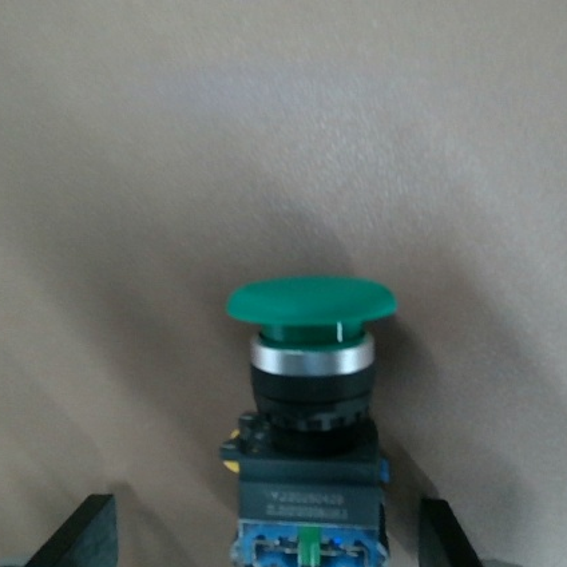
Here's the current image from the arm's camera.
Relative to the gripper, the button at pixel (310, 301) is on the right.
